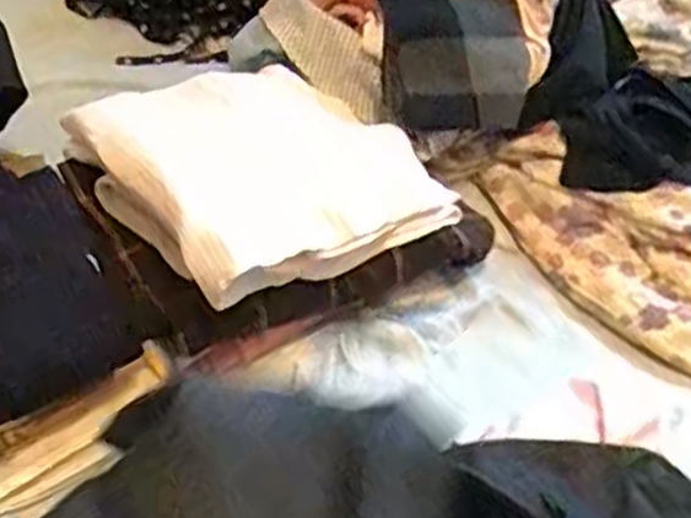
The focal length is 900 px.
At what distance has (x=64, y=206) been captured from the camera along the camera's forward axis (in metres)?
0.811

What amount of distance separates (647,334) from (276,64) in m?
0.466

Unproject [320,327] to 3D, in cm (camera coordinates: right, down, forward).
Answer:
(-2.3, 6.2, 83.2)

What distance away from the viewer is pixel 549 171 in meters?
0.970

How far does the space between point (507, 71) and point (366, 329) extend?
32.3 cm

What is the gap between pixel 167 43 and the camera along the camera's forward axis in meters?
1.087

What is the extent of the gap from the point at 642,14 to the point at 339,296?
1.782 ft

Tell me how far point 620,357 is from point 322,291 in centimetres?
29.0

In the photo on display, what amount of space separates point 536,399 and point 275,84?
0.415 meters

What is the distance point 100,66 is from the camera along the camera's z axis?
1.025 meters

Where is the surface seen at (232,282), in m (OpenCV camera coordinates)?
(-0.090, 0.019, 0.714)

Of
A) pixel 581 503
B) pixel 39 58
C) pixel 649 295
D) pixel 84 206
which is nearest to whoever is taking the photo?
pixel 581 503

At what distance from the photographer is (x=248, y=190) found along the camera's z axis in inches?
33.00

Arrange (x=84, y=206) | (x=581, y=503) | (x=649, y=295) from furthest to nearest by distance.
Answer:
(x=649, y=295), (x=84, y=206), (x=581, y=503)

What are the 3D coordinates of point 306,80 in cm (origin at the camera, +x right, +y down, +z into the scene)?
(-4.3, -19.4, 97.9)

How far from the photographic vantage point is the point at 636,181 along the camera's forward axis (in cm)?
96.6

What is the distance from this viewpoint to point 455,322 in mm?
875

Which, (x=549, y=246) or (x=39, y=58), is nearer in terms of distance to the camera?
(x=549, y=246)

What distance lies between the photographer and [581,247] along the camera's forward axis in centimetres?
93.8

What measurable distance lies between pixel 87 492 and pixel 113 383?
0.160 metres

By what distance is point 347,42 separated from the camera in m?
0.984

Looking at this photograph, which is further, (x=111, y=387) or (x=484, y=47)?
(x=484, y=47)
